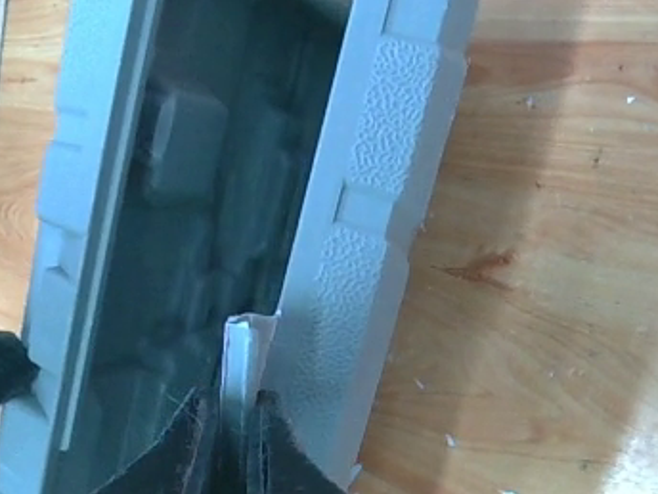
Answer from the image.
- Is it the case that the point at [205, 353] is closer to the camera than the point at [280, 493]?
A. No
B. Yes
- A.
- Which of the point at [364, 194] or the point at [484, 452] is the shorter distance from the camera?
A. the point at [484, 452]
B. the point at [364, 194]
- B.
- How far is the point at [593, 470] away from the point at [450, 473]?
A. 7 cm
B. 5 cm
- B.
- Q: distance between the point at [643, 150] and the point at [484, 452]?
A. 10 cm
B. 21 cm
- A.
- How far is the point at [643, 150] from where the picture was taken?
A. 15 cm
B. 21 cm
- B.
- I want to know how far the point at [280, 493] is from the point at [364, 194].
A. 8 cm
B. 14 cm
- A.
- What's the depth of the point at [450, 473] in this frame?
A. 24 cm
B. 12 cm
- A.
